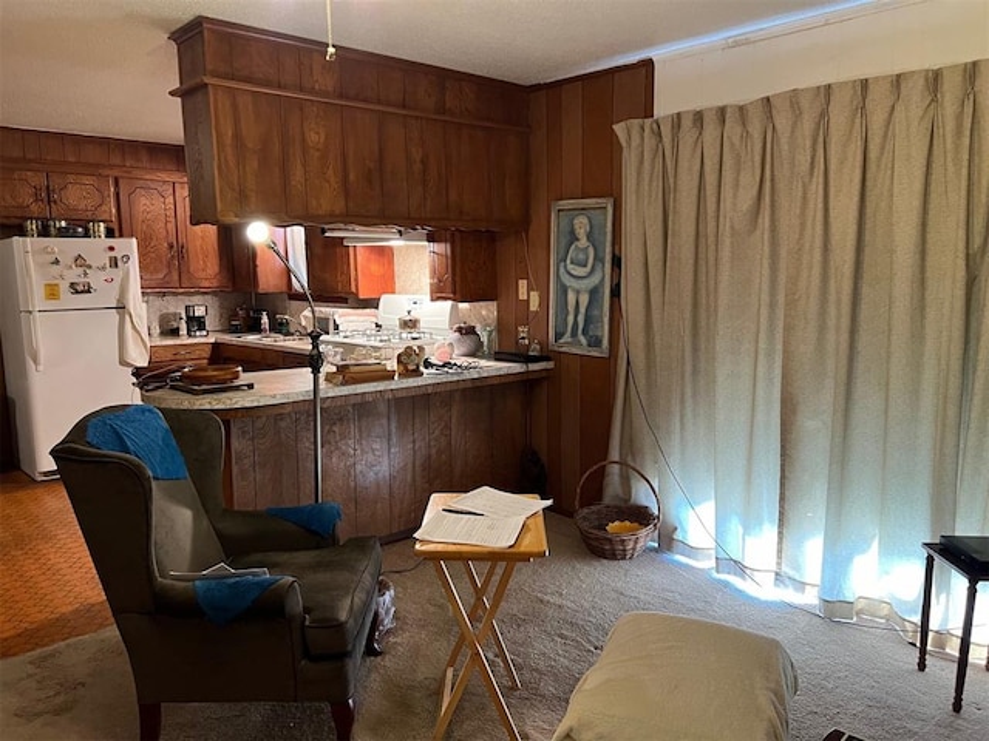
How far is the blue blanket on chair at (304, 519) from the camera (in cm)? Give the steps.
Endpoints: (267, 508), (334, 535)
Actual span ≈ 26.9 cm
Span in pixels = √((334 − 267)² + (535 − 508)²) = 72 px
Focal length ≈ 740 px
Distance from the camera = focal length × actual span / span in pixels = 740 × 26.9 / 72 = 276.5 cm
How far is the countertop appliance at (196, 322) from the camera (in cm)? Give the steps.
Endpoints: (196, 304), (196, 337)
Actual span ≈ 29.2 cm
Span in pixels = 337 − 304 = 33 px
Distance from the camera = focal length × actual span / span in pixels = 740 × 29.2 / 33 = 654.8 cm
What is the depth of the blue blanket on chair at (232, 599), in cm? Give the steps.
Endpoints: (194, 587), (280, 580)
Actual span ≈ 24.7 cm
Span in pixels = √((280 − 194)² + (587 − 580)²) = 86 px
Distance from the camera = focal length × actual span / span in pixels = 740 × 24.7 / 86 = 212.5 cm
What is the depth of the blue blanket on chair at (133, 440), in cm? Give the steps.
Endpoints: (86, 424), (188, 476)
Actual span ≈ 38.0 cm
Span in pixels = √((188 − 86)² + (476 − 424)²) = 114 px
Distance from the camera = focal length × actual span / span in pixels = 740 × 38.0 / 114 = 246.7 cm
